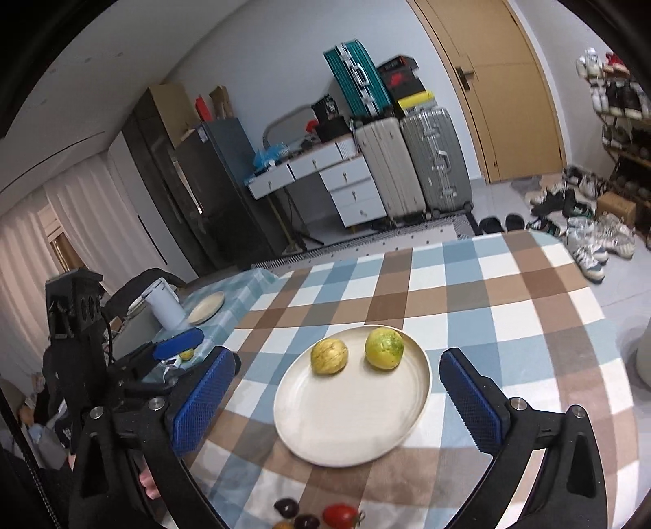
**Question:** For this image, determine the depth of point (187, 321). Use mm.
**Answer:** 1055 mm

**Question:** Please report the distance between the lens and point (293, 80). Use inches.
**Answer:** 81.3 in

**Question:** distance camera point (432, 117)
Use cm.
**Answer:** 147.6 cm

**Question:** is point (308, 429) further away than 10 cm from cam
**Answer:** yes

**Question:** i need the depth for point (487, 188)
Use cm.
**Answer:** 213.3 cm

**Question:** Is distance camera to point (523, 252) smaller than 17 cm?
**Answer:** no

